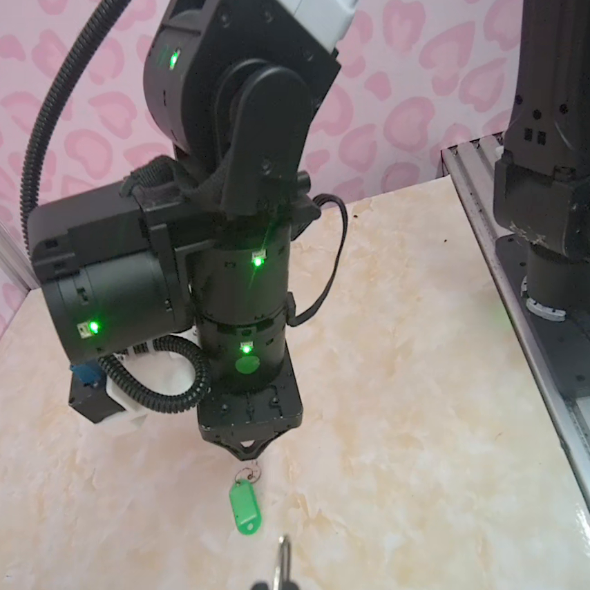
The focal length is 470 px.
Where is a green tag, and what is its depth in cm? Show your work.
Location: (240, 494)
Endpoints: (238, 480), (251, 533)
Apparent span = sqrt((251 - 238)**2 + (533 - 480)**2) = 55 px
Real span ~ 4.4 cm
Distance from the camera = focal length * real span / apparent span = 470 * 4.4 / 55 = 37.6 cm
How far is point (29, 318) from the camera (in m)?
0.750
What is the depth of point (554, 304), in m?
0.403
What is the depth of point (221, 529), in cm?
39.5
